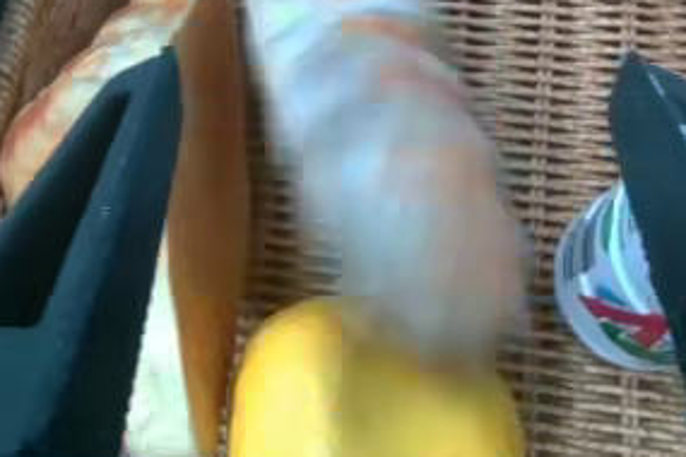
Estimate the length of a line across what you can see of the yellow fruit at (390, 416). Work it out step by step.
True size ≈ 6.4 cm
Opposite edges: (235, 413), (516, 419)
Size in the image = √((516 - 235)² + (419 - 413)²) = 281 px
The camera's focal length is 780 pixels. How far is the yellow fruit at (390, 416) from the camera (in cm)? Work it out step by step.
Depth = focal length × true size / size in the image = 780 × 6.4 / 281 = 17.8 cm
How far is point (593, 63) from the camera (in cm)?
26.7
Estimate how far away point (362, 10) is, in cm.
21.0
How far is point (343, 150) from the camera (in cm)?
20.0
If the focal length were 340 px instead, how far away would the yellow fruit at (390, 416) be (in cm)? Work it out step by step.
Depth = focal length × true size / size in the image = 340 × 6.4 / 281 = 7.7 cm
